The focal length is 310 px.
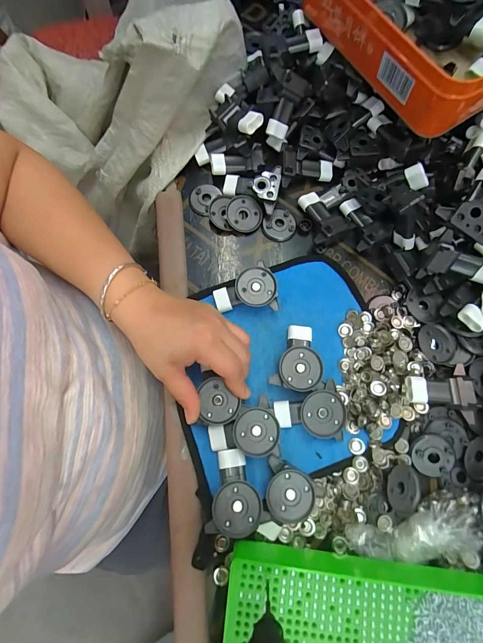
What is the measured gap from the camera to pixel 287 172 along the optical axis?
1.166 feet

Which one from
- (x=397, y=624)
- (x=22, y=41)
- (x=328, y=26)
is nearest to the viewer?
(x=397, y=624)

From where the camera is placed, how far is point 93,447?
283 millimetres

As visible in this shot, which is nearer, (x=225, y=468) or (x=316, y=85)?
(x=225, y=468)

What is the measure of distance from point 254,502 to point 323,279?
232mm

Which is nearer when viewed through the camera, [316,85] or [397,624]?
[397,624]

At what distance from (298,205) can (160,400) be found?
0.932ft

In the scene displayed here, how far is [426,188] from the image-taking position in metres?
0.32

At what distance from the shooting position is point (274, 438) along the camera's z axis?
294mm

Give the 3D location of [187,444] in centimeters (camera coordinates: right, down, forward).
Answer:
(-5.1, 11.6, 30.7)

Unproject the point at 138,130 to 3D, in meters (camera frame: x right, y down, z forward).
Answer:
(-0.119, -0.221, 0.347)

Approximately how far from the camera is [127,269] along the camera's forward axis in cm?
28.5

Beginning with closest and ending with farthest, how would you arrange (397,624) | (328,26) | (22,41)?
(397,624) → (328,26) → (22,41)

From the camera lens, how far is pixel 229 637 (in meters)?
0.28

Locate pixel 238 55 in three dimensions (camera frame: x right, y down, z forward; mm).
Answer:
(-3, -309, 342)

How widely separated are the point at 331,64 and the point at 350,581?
0.53m

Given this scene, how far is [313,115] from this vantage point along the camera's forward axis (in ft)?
1.17

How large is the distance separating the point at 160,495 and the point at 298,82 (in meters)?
0.53

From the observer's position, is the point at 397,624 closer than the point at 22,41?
Yes

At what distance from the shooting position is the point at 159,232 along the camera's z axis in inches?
14.17

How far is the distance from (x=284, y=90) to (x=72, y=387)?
0.37 m

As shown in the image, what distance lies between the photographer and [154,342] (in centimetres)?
26.1

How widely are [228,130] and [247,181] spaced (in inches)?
2.59
